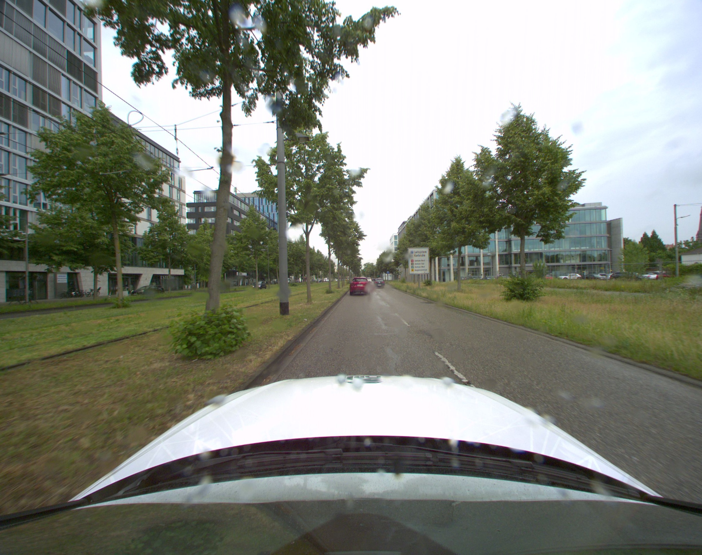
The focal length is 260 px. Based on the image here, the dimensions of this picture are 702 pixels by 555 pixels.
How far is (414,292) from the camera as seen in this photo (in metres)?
23.8

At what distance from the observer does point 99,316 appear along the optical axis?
11768 mm

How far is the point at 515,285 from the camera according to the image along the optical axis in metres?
14.2

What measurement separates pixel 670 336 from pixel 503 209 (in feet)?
37.7

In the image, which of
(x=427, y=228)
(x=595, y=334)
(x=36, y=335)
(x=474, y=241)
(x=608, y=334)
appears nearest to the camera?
(x=608, y=334)

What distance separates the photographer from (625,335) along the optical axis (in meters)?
5.41

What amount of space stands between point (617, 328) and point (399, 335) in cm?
479

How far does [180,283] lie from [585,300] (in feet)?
217

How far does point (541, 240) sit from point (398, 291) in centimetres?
1505

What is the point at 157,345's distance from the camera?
6.16 meters

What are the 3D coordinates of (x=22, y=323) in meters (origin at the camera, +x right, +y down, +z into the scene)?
(-12.92, 1.81, 10.16)

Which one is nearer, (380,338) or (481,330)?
(380,338)

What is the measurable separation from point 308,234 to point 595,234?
270 feet

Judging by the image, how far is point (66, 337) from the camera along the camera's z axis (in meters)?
7.02

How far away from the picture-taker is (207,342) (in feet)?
15.5

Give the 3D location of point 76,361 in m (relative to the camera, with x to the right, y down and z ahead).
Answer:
(-5.28, 1.60, 4.97)

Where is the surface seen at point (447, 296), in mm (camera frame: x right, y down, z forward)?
(5804, 1281, 16729)

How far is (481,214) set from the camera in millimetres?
15273

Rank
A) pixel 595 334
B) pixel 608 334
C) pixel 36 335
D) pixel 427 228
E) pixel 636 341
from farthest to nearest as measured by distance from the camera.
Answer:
pixel 427 228 > pixel 36 335 > pixel 595 334 > pixel 608 334 > pixel 636 341

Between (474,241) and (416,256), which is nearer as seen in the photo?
(474,241)

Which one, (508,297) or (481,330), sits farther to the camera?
(508,297)

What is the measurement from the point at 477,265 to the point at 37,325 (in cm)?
7799

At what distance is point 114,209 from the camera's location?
1488cm
